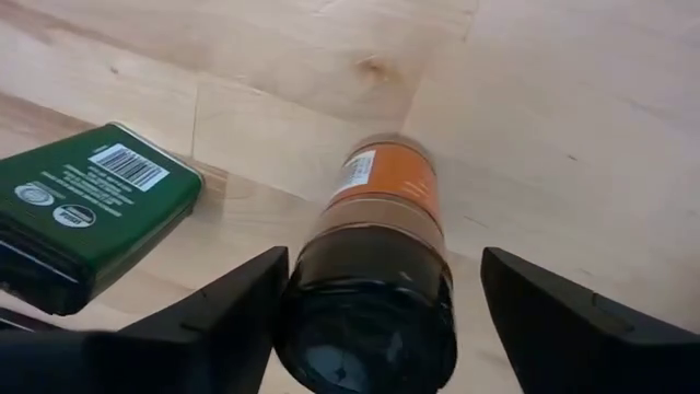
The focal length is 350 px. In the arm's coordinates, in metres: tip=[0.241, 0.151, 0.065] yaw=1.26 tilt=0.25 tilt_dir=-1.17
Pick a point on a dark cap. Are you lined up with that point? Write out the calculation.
Dark cap: pixel (377, 263)
Spot straight below the gripper: (386, 258)
Error right in the image ≈ 0.000 m
Error up in the image ≈ 0.016 m
Image right, in the arm's axes = (cos(yaw), sin(yaw)) = (cos(1.26), sin(1.26)) = (0.306, 0.952)
Image up, in the arm's axes = (-sin(yaw), cos(yaw)) = (-0.952, 0.306)
Move = error right × image right + error up × image up = 0.000 × (0.306, 0.952) + 0.016 × (-0.952, 0.306) = (-0.015, 0.005) m
Target = tip + move = (0.241, 0.151) + (-0.015, 0.005) = (0.226, 0.156) m
Length of the move = √((-0.015)² + 0.005²) = 0.016 m
Lined up (within 0.02 m)? 0.016 < 0.02, so yes
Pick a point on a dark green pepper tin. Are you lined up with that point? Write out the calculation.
Dark green pepper tin: pixel (93, 208)
Spot straight below the gripper: (386, 258)
Error right in the image ≈ -0.120 m
Error up in the image ≈ -0.005 m (measured parallel to the ground, though from here the point appears above the landing spot)
Image right, in the arm's axes = (cos(yaw), sin(yaw)) = (cos(1.26), sin(1.26)) = (0.306, 0.952)
Image up, in the arm's axes = (-sin(yaw), cos(yaw)) = (-0.952, 0.306)
Move = error right × image right + error up × image up = -0.120 × (0.306, 0.952) + (-0.005) × (-0.952, 0.306) = (-0.032, -0.116) m
Target = tip + move = (0.241, 0.151) + (-0.032, -0.116) = (0.209, 0.035) m
Length of the move = √((-0.032)² + (-0.116)²) = 0.120 m
Lined up (within 0.02 m)? 0.120 ≥ 0.02, so no
